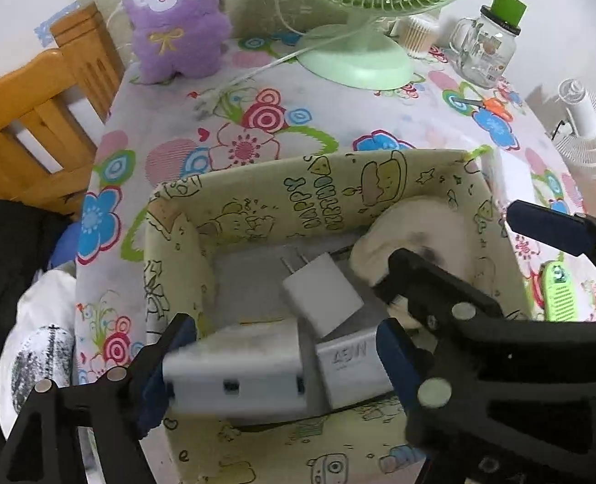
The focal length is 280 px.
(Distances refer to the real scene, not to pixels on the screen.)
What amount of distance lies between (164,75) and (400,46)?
13.89 inches

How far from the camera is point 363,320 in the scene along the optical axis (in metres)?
0.192

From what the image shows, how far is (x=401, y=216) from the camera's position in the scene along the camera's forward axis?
0.181 m

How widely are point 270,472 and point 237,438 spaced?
53 millimetres

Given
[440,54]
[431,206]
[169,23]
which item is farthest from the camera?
[440,54]

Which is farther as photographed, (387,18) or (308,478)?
(387,18)

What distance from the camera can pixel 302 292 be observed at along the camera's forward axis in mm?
179

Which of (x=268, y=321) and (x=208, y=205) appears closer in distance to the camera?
(x=208, y=205)

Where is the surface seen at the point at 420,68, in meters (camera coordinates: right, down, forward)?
(0.197, -0.272, 0.350)

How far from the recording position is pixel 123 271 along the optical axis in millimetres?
210

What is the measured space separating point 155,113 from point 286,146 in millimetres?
174

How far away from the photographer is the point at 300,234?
7.84 inches

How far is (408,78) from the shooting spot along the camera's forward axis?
0.326 meters

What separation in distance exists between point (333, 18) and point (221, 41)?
0.206 m

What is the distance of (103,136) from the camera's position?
27.0 cm

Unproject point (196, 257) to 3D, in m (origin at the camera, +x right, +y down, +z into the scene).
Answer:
(-0.063, 0.010, 0.165)

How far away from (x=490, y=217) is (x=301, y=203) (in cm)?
11.7

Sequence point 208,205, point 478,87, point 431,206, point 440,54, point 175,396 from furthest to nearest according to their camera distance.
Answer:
1. point 440,54
2. point 478,87
3. point 431,206
4. point 208,205
5. point 175,396

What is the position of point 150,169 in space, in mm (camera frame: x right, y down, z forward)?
(-149, -74, 251)

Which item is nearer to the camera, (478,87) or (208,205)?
(208,205)

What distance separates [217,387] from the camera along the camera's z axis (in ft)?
0.249

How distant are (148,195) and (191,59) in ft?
0.632

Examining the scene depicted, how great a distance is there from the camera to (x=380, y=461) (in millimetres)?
89
